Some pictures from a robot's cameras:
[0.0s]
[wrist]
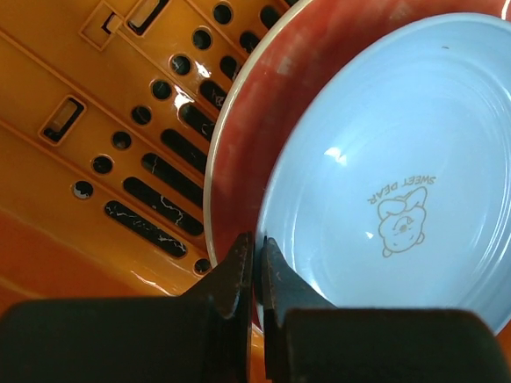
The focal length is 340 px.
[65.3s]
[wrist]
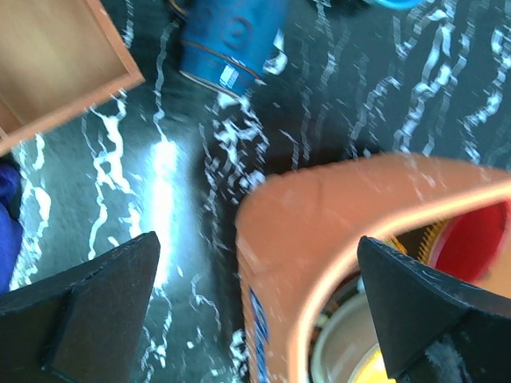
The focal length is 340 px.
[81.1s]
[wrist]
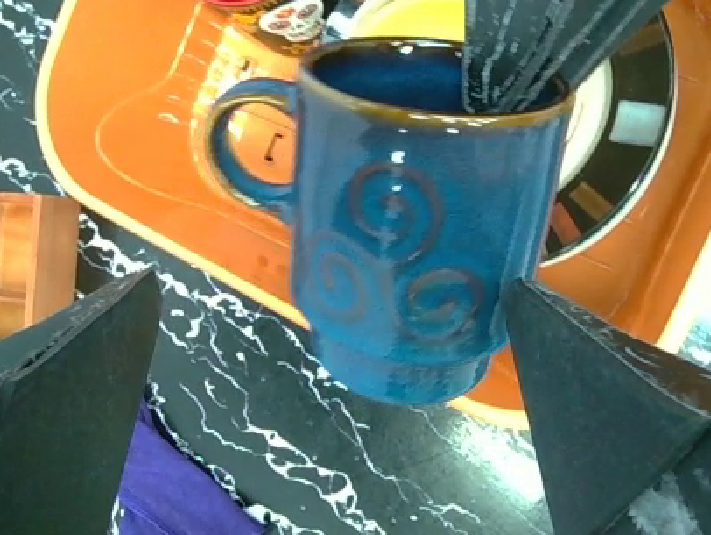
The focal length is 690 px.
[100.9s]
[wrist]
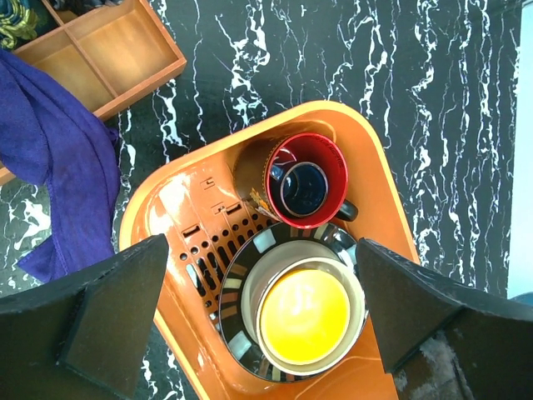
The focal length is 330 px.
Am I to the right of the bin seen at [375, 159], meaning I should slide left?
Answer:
no
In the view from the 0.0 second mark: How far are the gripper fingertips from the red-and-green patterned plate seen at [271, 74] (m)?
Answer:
around 0.072 meters
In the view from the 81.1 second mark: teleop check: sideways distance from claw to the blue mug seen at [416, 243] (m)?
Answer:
right: 0.017 meters
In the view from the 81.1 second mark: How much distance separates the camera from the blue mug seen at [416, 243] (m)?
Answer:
around 0.141 meters
